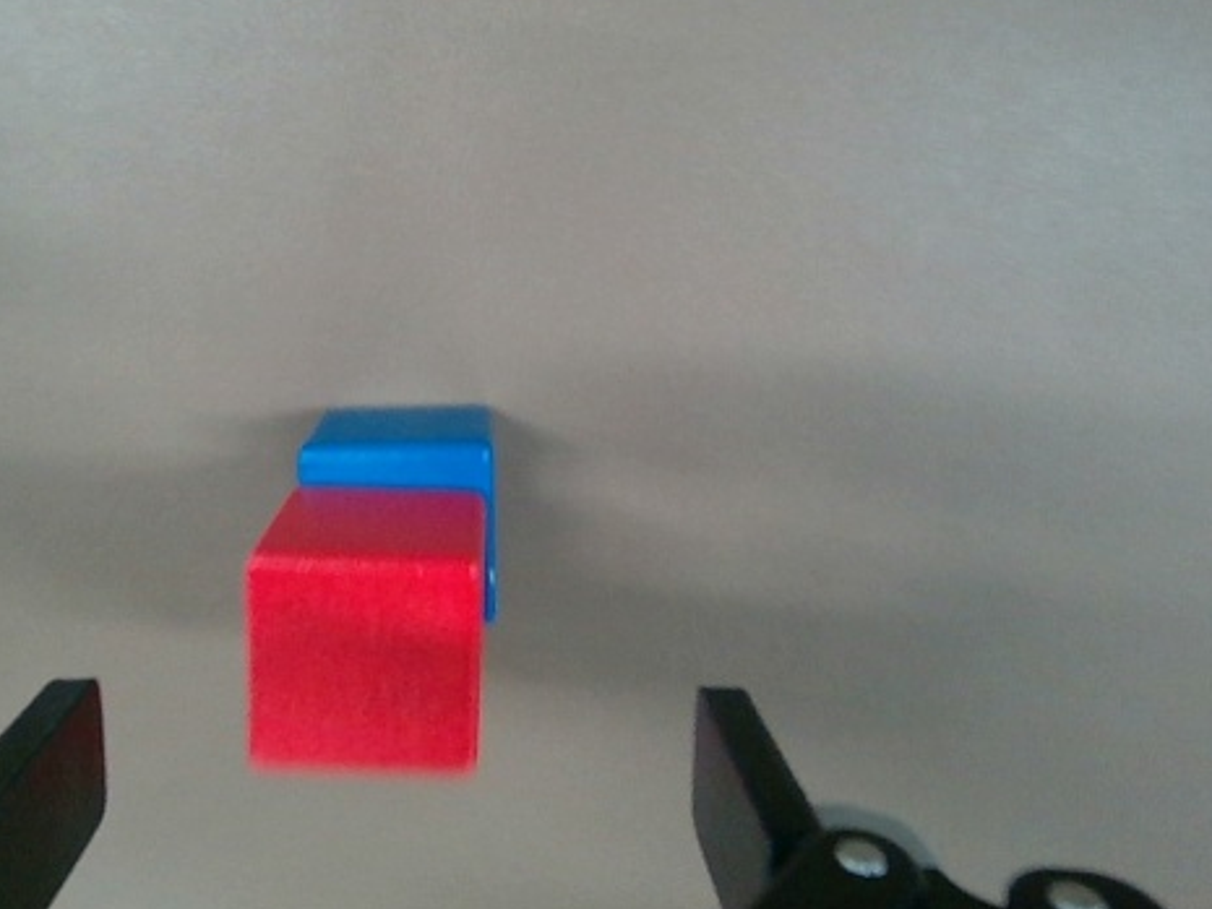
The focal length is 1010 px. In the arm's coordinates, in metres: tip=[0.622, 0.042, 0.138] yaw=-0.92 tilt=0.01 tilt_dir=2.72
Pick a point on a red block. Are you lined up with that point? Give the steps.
Red block: pixel (368, 582)
Spot straight below the gripper: (423, 614)
Offset right in the image ~ -0.011 m
Offset up in the image ~ 0.007 m
Image right, in the arm's axes = (cos(yaw), sin(yaw)) = (cos(-0.92), sin(-0.92)) = (0.606, -0.796)
Image up, in the arm's axes = (-sin(yaw), cos(yaw)) = (0.796, 0.606)
Move = offset right * image right + offset up * image up = -0.011 * (0.606, -0.796) + 0.007 * (0.796, 0.606) = (-0.001, 0.013) m
New position = tip + move = (0.622, 0.042) + (-0.001, 0.013) = (0.621, 0.055) m
Length of the move = sqrt((-0.001)**2 + 0.013**2) = 0.013 m
Lined up (within 0.02 m)? 0.013 < 0.02, so yes
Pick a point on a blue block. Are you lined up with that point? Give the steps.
Blue block: pixel (360, 446)
Spot straight below the gripper: (423, 614)
Offset right in the image ~ -0.019 m
Offset up in the image ~ 0.022 m
Image right, in the arm's axes = (cos(yaw), sin(yaw)) = (cos(-0.92), sin(-0.92)) = (0.606, -0.796)
Image up, in the arm's axes = (-sin(yaw), cos(yaw)) = (0.796, 0.606)
Move = offset right * image right + offset up * image up = -0.019 * (0.606, -0.796) + 0.022 * (0.796, 0.606) = (0.006, 0.028) m
New position = tip + move = (0.622, 0.042) + (0.006, 0.028) = (0.628, 0.070) m
Length of the move = sqrt(0.006**2 + 0.028**2) = 0.029 m
Lined up (within 0.02 m)? 0.029 >= 0.02, so no
